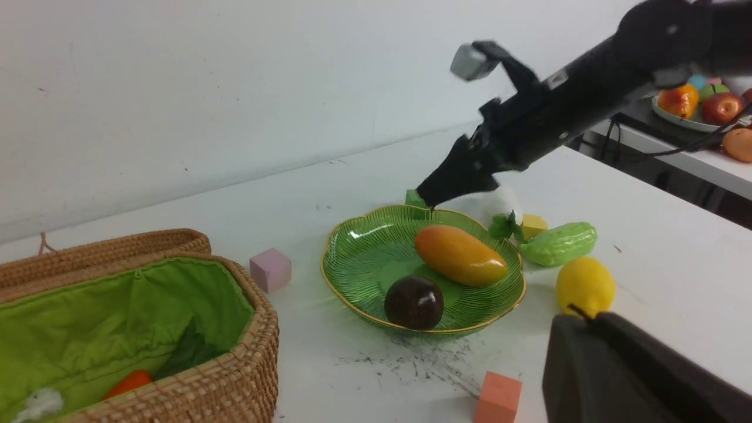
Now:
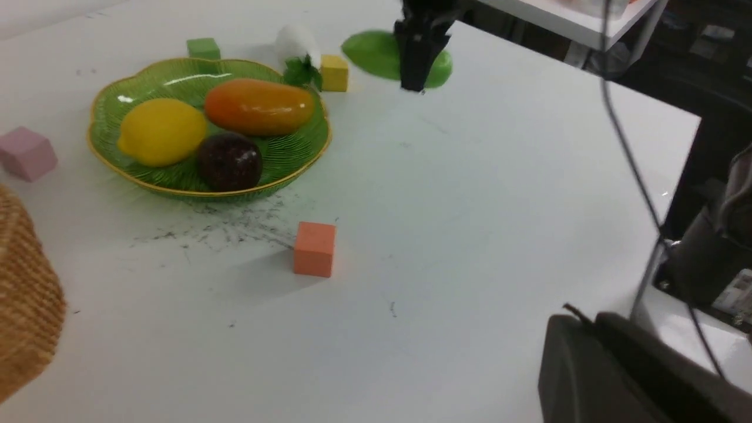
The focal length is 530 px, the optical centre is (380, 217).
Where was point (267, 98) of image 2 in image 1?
[469, 249]
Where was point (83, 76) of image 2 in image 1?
[320, 210]
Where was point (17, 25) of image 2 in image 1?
[279, 165]
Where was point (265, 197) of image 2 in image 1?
[454, 339]
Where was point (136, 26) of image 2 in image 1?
[366, 173]
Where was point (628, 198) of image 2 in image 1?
out of view
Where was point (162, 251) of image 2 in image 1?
[360, 374]
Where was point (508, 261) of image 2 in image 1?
out of view
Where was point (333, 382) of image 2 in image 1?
out of view
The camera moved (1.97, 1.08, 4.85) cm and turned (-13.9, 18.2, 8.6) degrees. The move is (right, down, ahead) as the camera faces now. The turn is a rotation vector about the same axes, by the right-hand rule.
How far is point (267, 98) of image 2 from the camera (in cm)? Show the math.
In image 1: (469, 249)
Lens distortion: small
Corrected for the turn = (469, 249) rotated by (13.9, -18.2, -8.6) degrees = (293, 118)
Shift in x = 293 - 267 = 26 px
Pixels from centre = 293 - 380 = -87 px
Depth = (focal length * move right - pixels from centre * move ahead) / shift = (530 * 1.97 - (-87) * 4.85) / 26 = (1044.1 - (-421.95)) / 26 = 1466.05 / 26 = 56.4 cm
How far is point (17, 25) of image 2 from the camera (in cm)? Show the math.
In image 1: (279, 165)
Lens distortion: small
Corrected for the turn = (279, 165) rotated by (13.9, -18.2, -8.6) degrees = (55, 46)
Shift in x = 55 - 17 = 38 px
Pixels from centre = 55 - 380 = -325 px
Depth = (focal length * move right - pixels from centre * move ahead) / shift = (530 * 1.97 - (-325) * 4.85) / 38 = (1044.1 - (-1576.25)) / 38 = 2620.35 / 38 = 69.0 cm
